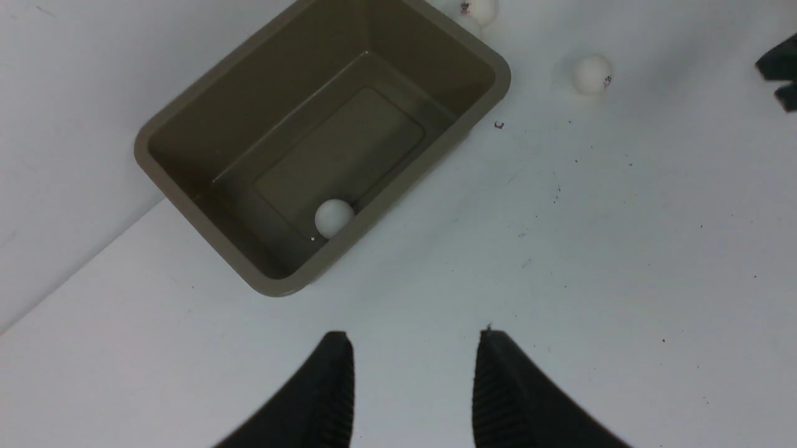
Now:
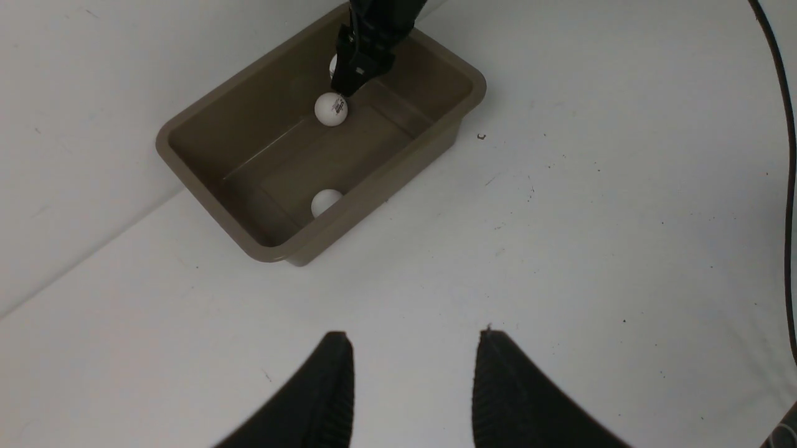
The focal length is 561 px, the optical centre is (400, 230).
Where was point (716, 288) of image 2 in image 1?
[761, 300]
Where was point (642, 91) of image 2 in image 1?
[675, 68]
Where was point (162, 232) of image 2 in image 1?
[149, 244]
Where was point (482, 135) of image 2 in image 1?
[500, 124]
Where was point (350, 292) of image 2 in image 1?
[363, 311]
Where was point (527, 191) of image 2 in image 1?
[553, 190]
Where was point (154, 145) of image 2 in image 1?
[132, 153]
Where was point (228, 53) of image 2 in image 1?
[211, 41]
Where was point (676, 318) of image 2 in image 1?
[719, 335]
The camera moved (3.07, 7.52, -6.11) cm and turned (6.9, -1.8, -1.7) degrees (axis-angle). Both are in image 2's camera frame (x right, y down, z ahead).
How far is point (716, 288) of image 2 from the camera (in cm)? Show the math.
Match in image 1: (761, 300)
Lens distortion: small
With the camera's turn undone = (761, 300) rotated by (-6.9, 1.8, 1.7) degrees = (792, 384)
Disparity in y = 384 - 288 = 96 px
Pixels from centre = 384 - 230 = 154 px
Depth = (focal length * move down - pixels from centre * move ahead) / disparity = (561 * 7.52 - 154 * (-6.11)) / 96 = (4218.72 - (-940.94)) / 96 = 5159.66 / 96 = 53.7 cm
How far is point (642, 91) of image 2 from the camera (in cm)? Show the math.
Match in image 1: (675, 68)
Lens distortion: small
With the camera's turn undone = (675, 68) rotated by (-6.9, 1.8, 1.7) degrees = (693, 145)
Disparity in y = 145 - 91 = 54 px
Pixels from centre = 145 - 230 = -85 px
Depth = (focal length * move down - pixels from centre * move ahead) / disparity = (561 * 7.52 - (-85) * (-6.11)) / 54 = (4218.72 - 519.35) / 54 = 3699.37 / 54 = 68.5 cm
